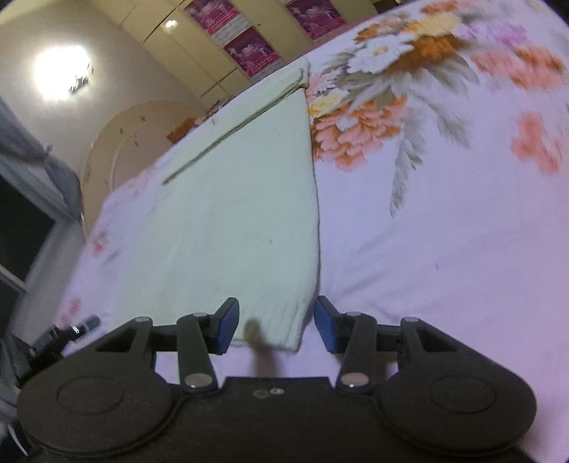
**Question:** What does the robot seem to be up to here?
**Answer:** Handling or folding a pale cloth

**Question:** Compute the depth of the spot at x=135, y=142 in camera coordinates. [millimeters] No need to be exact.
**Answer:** Close to 1711 mm.

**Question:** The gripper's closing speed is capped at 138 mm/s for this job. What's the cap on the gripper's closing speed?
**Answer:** 138 mm/s

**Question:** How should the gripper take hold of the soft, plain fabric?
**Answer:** Pinch its edge gently

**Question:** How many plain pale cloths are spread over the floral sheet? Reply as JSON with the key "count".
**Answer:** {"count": 1}

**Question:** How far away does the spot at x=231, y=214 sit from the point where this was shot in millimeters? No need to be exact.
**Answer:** It's roughly 276 mm from the lens.

